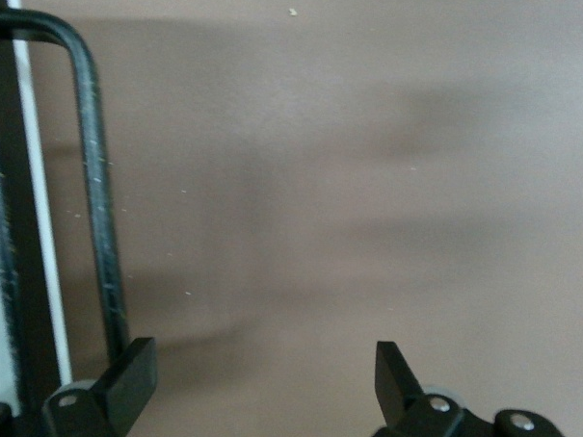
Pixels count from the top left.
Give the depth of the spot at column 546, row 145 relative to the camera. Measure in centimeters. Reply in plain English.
The estimated depth of the spot at column 546, row 145 from the camera is 35.8 cm.
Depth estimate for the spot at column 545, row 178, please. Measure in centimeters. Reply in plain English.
From the lens, the spot at column 545, row 178 is about 36.0 cm away.
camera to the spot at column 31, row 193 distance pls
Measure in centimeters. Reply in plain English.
From the lens, the spot at column 31, row 193 is about 15.8 cm away.
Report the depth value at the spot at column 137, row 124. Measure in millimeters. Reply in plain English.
From where the picture was taken, the spot at column 137, row 124 is about 278 mm away.
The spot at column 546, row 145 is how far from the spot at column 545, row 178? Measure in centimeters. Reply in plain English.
The distance from the spot at column 545, row 178 to the spot at column 546, row 145 is 3.1 cm.
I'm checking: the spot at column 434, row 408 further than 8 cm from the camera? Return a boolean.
True
